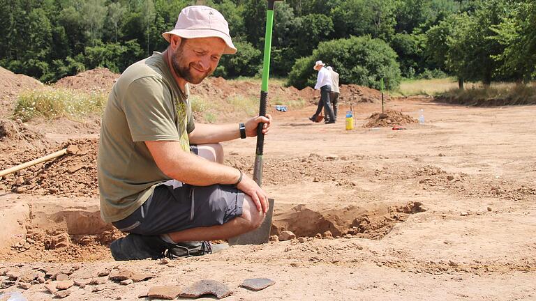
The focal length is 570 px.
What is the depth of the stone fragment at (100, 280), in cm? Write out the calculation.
Endpoints: (91, 281), (108, 279)
Actual size ~ 9.3 cm
Size in the image = sqrt((108 - 91)**2 + (281 - 279)**2) = 17 px
Distance from the camera = focal length * actual size / size in the image = 570 * 9.3 / 17 = 311.8 cm
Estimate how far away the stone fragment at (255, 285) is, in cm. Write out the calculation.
Endpoints: (240, 285), (275, 283)
Actual size ~ 17.7 cm
Size in the image = sqrt((275 - 240)**2 + (285 - 283)**2) = 35 px
Distance from the camera = focal length * actual size / size in the image = 570 * 17.7 / 35 = 288.3 cm
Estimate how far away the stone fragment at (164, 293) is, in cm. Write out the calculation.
Endpoints: (148, 291), (180, 292)
Actual size ~ 15.6 cm
Size in the image = sqrt((180 - 148)**2 + (292 - 291)**2) = 32 px
Distance from the camera = focal length * actual size / size in the image = 570 * 15.6 / 32 = 277.9 cm
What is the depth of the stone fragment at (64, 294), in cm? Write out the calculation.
Endpoints: (54, 295), (71, 292)
Actual size ~ 8.7 cm
Size in the image = sqrt((71 - 54)**2 + (295 - 292)**2) = 17 px
Distance from the camera = focal length * actual size / size in the image = 570 * 8.7 / 17 = 291.7 cm
